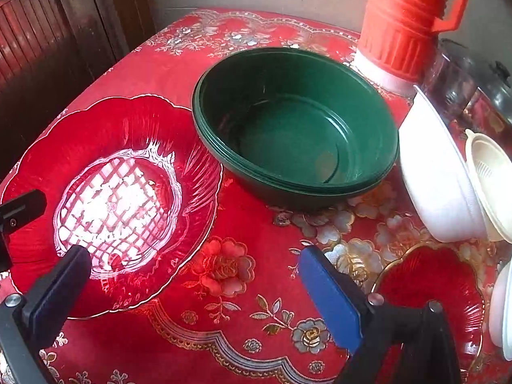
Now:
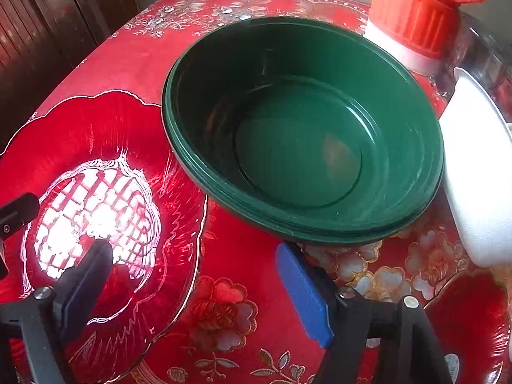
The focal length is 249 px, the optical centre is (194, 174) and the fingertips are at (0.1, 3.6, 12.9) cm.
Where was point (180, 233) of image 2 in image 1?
[196, 204]
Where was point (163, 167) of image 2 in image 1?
[187, 155]
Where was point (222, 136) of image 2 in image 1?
[230, 136]
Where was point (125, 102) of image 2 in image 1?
[159, 104]
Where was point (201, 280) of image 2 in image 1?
[211, 239]
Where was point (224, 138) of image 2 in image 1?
[232, 138]
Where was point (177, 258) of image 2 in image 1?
[193, 222]
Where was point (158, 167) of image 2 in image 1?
[179, 155]
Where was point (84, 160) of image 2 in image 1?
[119, 148]
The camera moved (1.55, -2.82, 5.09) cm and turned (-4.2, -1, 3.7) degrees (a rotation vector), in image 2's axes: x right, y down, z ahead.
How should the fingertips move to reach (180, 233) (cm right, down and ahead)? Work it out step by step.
In image 1: (196, 204)
Lens distortion: small
With the camera's turn undone = (196, 204) rotated by (4.2, 1, -3.7) degrees = (202, 185)
Shift in y = 185 - 233 = -48 px
Pixels from centre = 185 - 174 = 11 px
Depth = (focal length * move down - pixels from centre * move ahead) / shift = (249 * (-2.82) - 11 * 5.09) / (-48) = (-702.18 - 55.99) / (-48) = -758.17 / (-48) = 15.8 cm
Right of the camera = (x - centre x) * depth / focal length = (180 - 194) * 15.8 / 249 = -0.9 cm
Down from the camera = (y - centre y) * depth / focal length = (233 - 174) * 15.8 / 249 = 3.7 cm
From the fingertips = (right, down, depth) - fingertips = (-0.9, 3.7, 15.8) - (0.1, 3.6, 12.9) = (-1.0, 0.1, 2.9) cm
Between the fingers? no
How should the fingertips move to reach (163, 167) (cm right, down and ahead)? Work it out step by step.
In image 1: (187, 155)
Lens distortion: small
With the camera's turn undone = (187, 155) rotated by (4.2, 1, -3.7) degrees = (189, 137)
Shift in y = 137 - 167 = -30 px
Pixels from centre = 137 - 174 = -37 px
Depth = (focal length * move down - pixels from centre * move ahead) / shift = (249 * (-2.82) - (-37) * 5.09) / (-30) = (-702.18 - (-188.33)) / (-30) = -513.85 / (-30) = 17.1 cm
Right of the camera = (x - centre x) * depth / focal length = (163 - 194) * 17.1 / 249 = -2.1 cm
Down from the camera = (y - centre y) * depth / focal length = (167 - 174) * 17.1 / 249 = -0.5 cm
From the fingertips = (right, down, depth) - fingertips = (-2.1, -0.5, 17.1) - (0.1, 3.6, 12.9) = (-2.2, -4.1, 4.2) cm
Between the fingers? no
